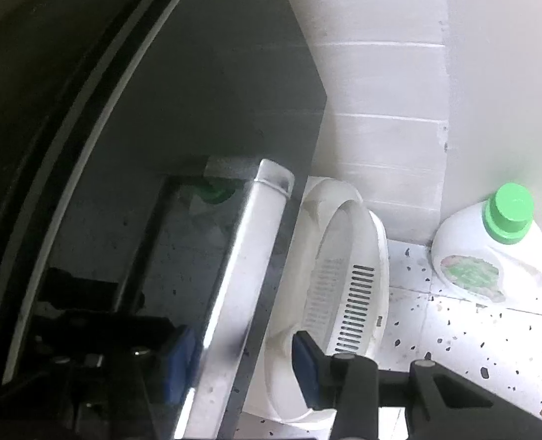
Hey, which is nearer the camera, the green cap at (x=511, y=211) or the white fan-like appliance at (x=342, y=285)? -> The closer one is the green cap.
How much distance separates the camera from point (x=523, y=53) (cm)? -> Maybe 21.5 centimetres.
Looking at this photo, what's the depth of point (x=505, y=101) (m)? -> About 0.269 metres from the camera.
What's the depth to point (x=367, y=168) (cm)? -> Close to 44.9 centimetres.
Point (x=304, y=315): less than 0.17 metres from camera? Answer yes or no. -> no
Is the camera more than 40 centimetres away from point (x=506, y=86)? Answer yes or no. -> no
